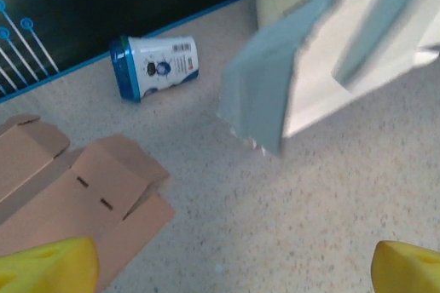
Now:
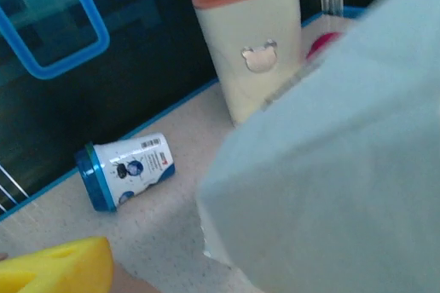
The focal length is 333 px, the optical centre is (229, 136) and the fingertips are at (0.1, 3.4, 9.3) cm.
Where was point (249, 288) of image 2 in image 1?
[243, 182]
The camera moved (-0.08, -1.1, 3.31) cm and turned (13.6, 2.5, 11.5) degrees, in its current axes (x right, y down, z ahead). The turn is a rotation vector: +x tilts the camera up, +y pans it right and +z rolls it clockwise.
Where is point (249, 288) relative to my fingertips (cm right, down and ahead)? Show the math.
Same point in image 1: (243, 182)
Lens distortion: small
With the camera's turn undone = (243, 182) rotated by (-13.6, -2.5, -11.5) degrees = (247, 264)
Parallax in y = 264 − 288 = -24 px
Pixels from centre = 264 − 136 = 128 px
Depth = (focal length × move down − pixels from centre × move ahead) / parallax = (333 × (-1.1) − 128 × 3.31) / (-24) = (-366.3 − 423.68) / (-24) = -789.98 / (-24) = 32.9 cm
Right of the camera = (x − centre x) × depth / focal length = (249 − 229) × 32.9 / 333 = 2.0 cm
Down from the camera = (y − centre y) × depth / focal length = (288 − 136) × 32.9 / 333 = 15.0 cm
From the fingertips = (right, down, depth) − fingertips = (2.0, 15.0, 32.9) − (0.1, 3.4, 9.3) = (1.9, 11.6, 23.6) cm
Would closing now pinch that exact spot? no
